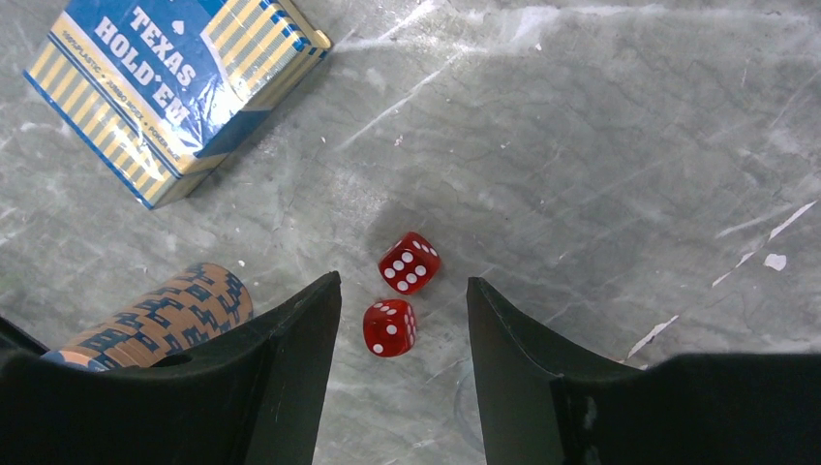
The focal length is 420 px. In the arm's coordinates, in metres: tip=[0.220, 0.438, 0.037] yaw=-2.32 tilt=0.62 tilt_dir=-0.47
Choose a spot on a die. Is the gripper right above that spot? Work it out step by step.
Die: pixel (411, 261)
Where the gripper would land: (405, 276)
Offset right in the image ≈ 0.002 m
Offset up in the image ≈ 0.006 m
Image right, in the arm's axes = (cos(yaw), sin(yaw)) = (cos(-2.32), sin(-2.32)) = (-0.681, -0.732)
Image up, in the arm's axes = (-sin(yaw), cos(yaw)) = (0.732, -0.681)
Move = offset right × image right + offset up × image up = 0.002 × (-0.681, -0.732) + 0.006 × (0.732, -0.681) = (0.003, -0.006) m
Goal = tip + move = (0.220, 0.438) + (0.003, -0.006) = (0.223, 0.432) m
Distance to move = √(0.003² + (-0.006)²) = 0.007 m
Lined up (within 0.02 m)? 0.007 < 0.02, so yes
